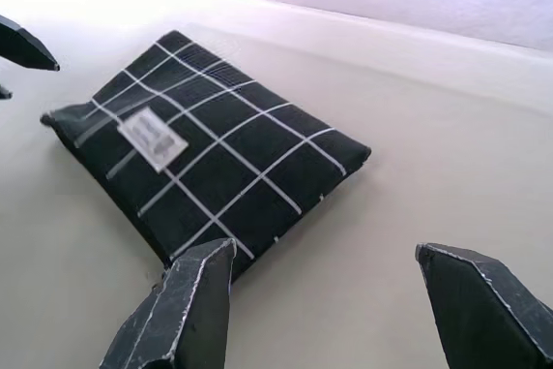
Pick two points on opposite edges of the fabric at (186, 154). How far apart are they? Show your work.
Actual size ≈ 12.1 cm
Edges: (123, 211), (262, 87)
Size in pixels = √((262 - 123)² + (211 - 87)²) = 186 px
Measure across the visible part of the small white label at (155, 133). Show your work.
Actual size ≈ 2.5 cm
Edges: (138, 150), (166, 124)
Size in pixels = √((166 - 138)² + (150 - 124)²) = 38 px
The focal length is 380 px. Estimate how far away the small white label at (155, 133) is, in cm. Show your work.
Depth = focal length · actual size / size in pixels = 380 · 2.5 / 38 = 25.0 cm
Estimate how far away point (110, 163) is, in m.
0.247
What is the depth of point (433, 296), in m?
0.094
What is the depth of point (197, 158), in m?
0.230
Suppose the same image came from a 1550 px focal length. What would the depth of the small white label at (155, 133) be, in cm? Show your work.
Depth = focal length · actual size / size in pixels = 1550 · 2.5 / 38 = 102.0 cm
